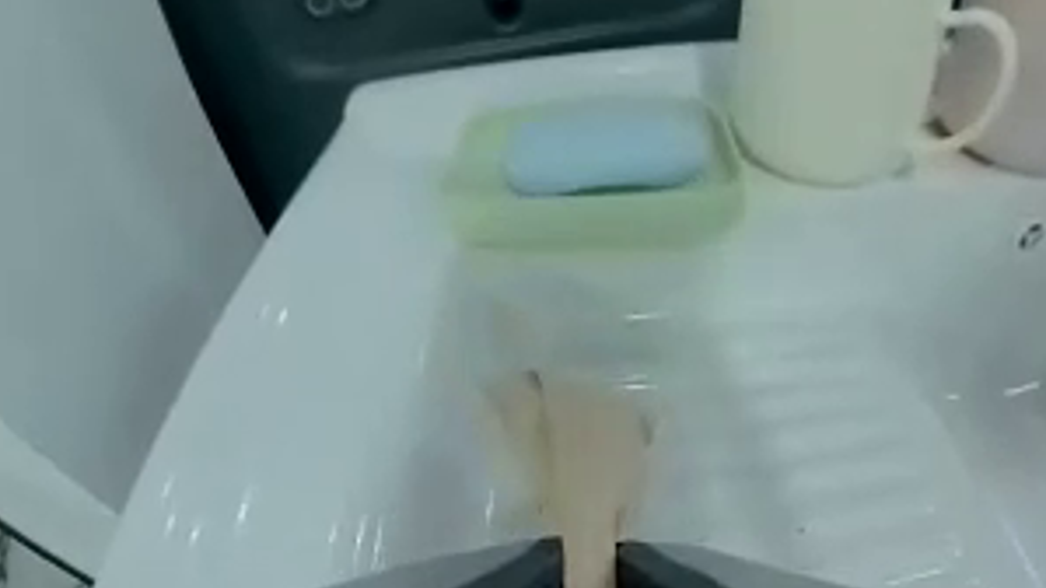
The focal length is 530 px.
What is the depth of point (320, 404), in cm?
13.6
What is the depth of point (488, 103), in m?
0.249
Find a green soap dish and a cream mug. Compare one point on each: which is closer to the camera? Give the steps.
Green soap dish: at (488, 211), depth ~ 19.5 cm
Cream mug: at (844, 12), depth ~ 16.3 cm
Compare the depths: 16.3 < 19.5
Closer: cream mug
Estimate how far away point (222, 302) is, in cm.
31.6
